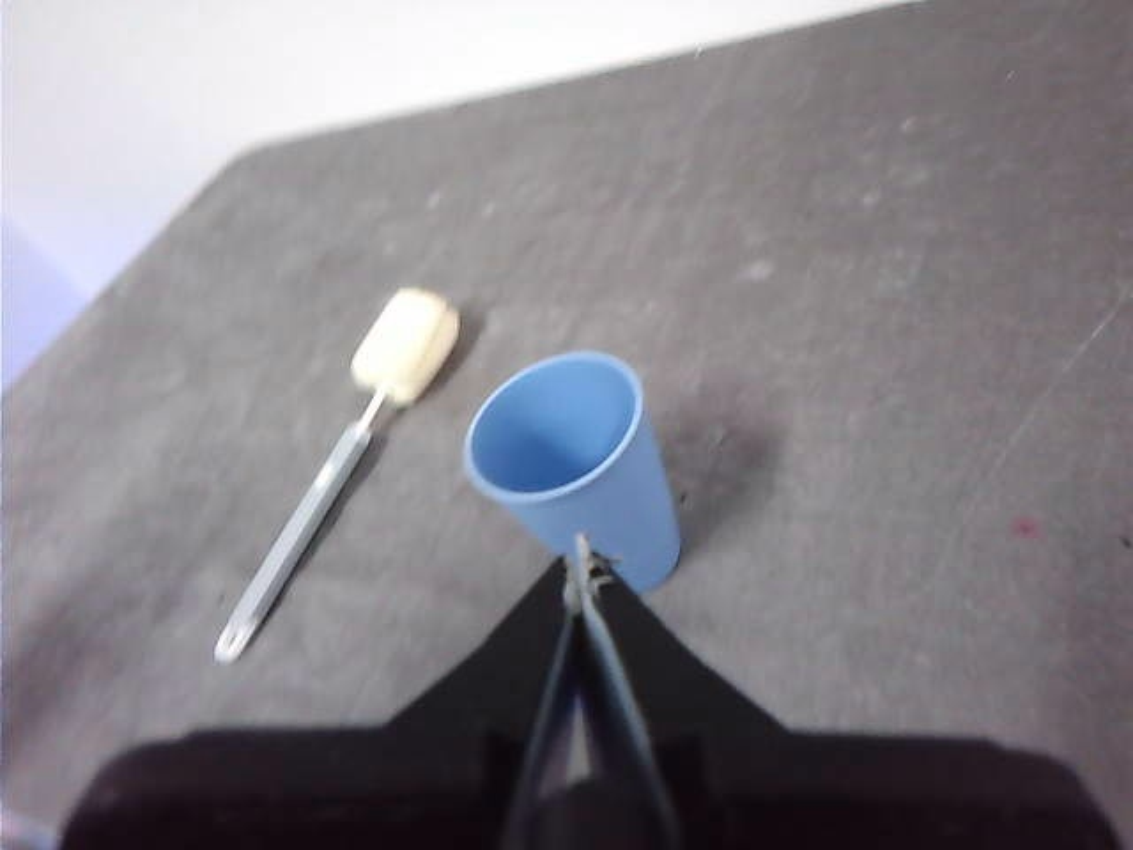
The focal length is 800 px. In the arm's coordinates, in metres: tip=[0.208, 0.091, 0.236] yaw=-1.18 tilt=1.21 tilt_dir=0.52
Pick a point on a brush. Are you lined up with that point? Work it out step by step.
Brush: at (339, 468)
Spot straight below the gripper: below the picture
Offset right in the picture ≈ -0.235 m
Offset up in the picture ≈ 0.281 m
Picture right, in the arm's axes = (cos(yaw), sin(yaw)) = (cos(-1.18), sin(-1.18)) = (0.381, -0.925)
Picture up, in the arm's axes = (-sin(yaw), cos(yaw)) = (0.925, 0.381)
Move = offset right × picture right + offset up × picture up = -0.235 × (0.381, -0.925) + 0.281 × (0.925, 0.381) = (0.170, 0.324) m
Target = tip + move = (0.208, 0.091) + (0.170, 0.324) = (0.378, 0.415) m
Distance to move = √(0.170² + 0.324²) = 0.366 m
Lined up (within 0.02 m)? 0.366 ≥ 0.02, so no
